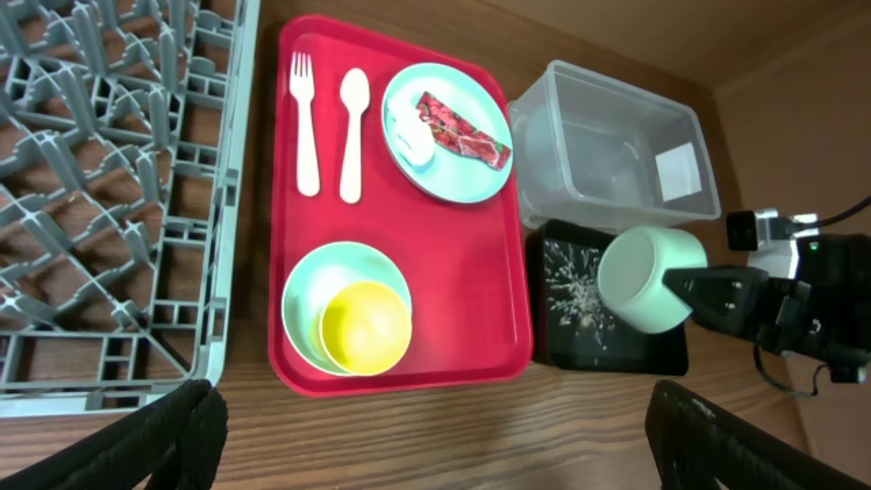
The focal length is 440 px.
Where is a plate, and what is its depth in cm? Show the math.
Pixel: (457, 178)
Endpoints: (392, 79), (500, 187)
Size in pixels = √((500 − 392)² + (187 − 79)²) = 153 px
True size ≈ 18.3 cm
Depth = focal length × true size / size in pixels = 440 × 18.3 / 153 = 52.6 cm
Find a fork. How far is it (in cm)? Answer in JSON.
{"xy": [301, 63], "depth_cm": 47.1}
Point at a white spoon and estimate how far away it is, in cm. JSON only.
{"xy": [355, 83], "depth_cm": 49.6}
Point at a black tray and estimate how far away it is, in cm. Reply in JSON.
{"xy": [588, 340], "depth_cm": 57.7}
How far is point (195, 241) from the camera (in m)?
0.374
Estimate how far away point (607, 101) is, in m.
0.626
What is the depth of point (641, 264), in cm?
44.1
